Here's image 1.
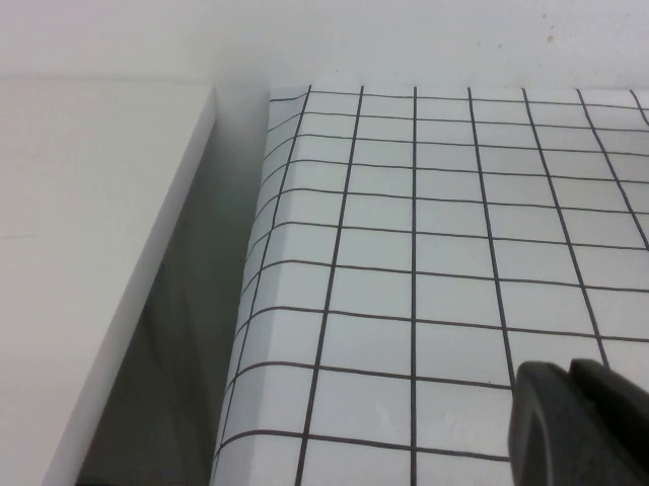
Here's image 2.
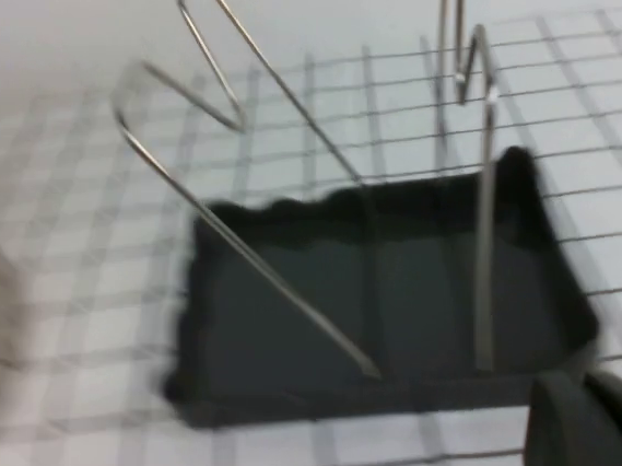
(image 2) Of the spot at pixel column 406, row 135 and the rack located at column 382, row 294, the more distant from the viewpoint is the spot at pixel column 406, row 135.
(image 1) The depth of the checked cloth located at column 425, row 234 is 0.373m.
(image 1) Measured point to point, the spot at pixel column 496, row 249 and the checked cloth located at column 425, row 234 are 0.043m apart.
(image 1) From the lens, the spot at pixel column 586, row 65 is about 0.518m away.
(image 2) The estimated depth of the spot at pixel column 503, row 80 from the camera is 0.505m.
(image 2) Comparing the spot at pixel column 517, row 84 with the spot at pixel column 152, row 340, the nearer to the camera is the spot at pixel column 152, row 340.
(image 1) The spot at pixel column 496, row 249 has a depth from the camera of 0.363m.
